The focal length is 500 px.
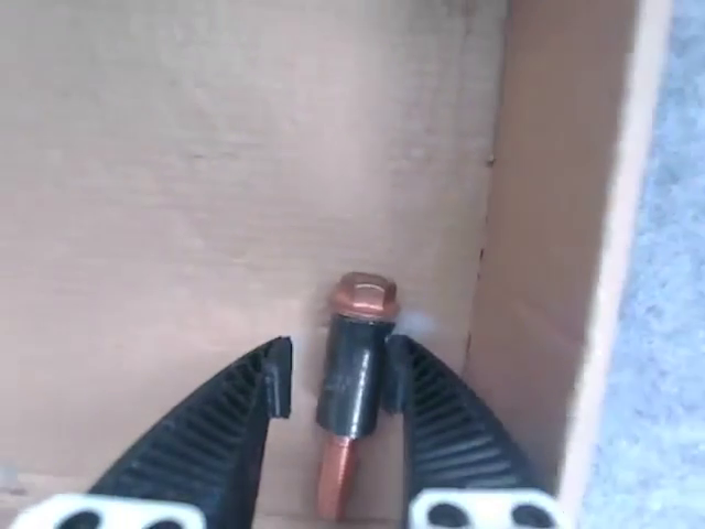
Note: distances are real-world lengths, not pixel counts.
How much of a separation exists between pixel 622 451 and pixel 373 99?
0.129 metres

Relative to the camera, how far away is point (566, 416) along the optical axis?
88 millimetres

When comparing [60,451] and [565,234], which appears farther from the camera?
[60,451]

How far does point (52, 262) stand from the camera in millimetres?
153

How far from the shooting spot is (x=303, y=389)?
0.507 ft

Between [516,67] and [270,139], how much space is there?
2.69 inches

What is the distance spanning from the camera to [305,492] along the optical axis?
6.29 inches

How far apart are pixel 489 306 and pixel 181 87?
0.105m

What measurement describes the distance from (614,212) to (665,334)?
9.1 centimetres

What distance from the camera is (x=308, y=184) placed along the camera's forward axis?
0.146 meters

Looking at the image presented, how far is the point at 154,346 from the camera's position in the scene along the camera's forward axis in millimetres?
155

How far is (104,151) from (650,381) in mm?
174

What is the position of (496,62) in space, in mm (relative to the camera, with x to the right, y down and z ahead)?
(42, -53, 138)

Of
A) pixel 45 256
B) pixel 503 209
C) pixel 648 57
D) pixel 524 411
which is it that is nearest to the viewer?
pixel 648 57

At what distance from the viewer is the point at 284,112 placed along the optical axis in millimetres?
143

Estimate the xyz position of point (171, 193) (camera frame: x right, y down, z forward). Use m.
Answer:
(-0.051, -0.018, 0.148)

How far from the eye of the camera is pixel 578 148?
0.092 m

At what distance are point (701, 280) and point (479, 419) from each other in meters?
0.094

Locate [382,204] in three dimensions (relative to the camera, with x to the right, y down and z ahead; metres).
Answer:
(0.011, -0.015, 0.145)

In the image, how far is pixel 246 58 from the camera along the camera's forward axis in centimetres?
14.1

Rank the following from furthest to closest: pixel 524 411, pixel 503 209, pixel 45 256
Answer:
pixel 45 256, pixel 503 209, pixel 524 411

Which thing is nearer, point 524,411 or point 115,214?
point 524,411

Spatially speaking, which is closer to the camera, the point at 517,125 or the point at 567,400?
the point at 567,400
